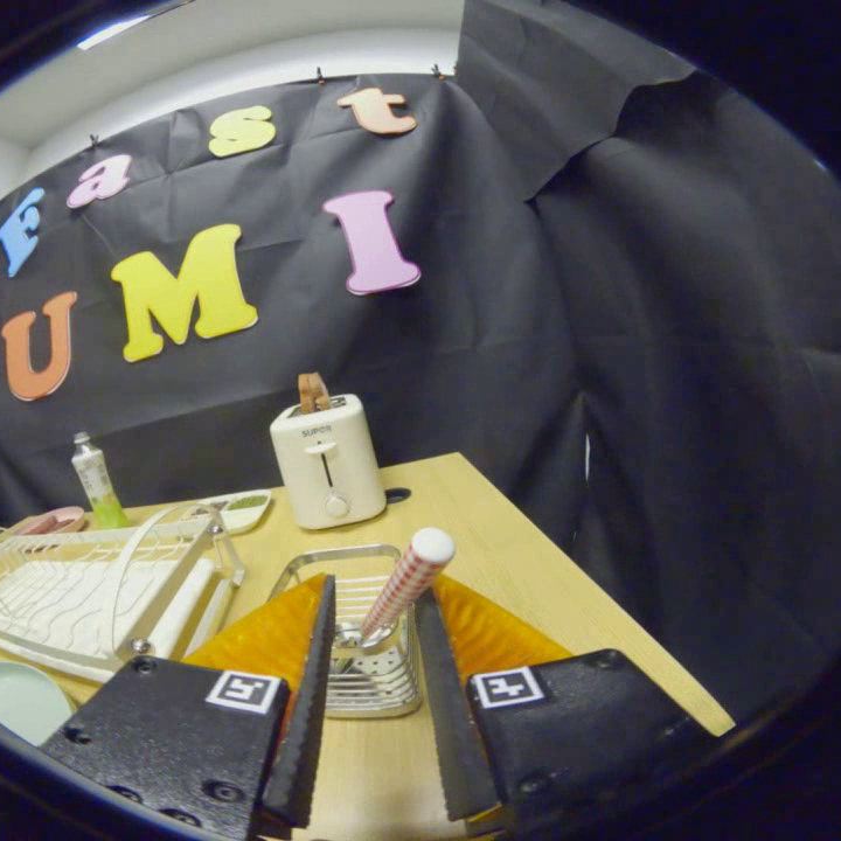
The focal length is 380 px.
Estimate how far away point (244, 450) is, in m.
0.769
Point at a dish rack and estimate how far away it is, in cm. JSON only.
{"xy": [81, 599], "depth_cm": 28.1}
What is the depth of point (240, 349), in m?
0.741
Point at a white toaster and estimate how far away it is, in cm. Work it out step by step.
Position in the image: (320, 439)
Edges: (281, 474), (373, 451)
Size in pixels = √((373 - 281)² + (474 - 451)²) = 95 px
True size ≈ 11.7 cm
Depth = focal length · true size / size in pixels = 380 · 11.7 / 95 = 46.8 cm
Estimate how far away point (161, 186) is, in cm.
63.6
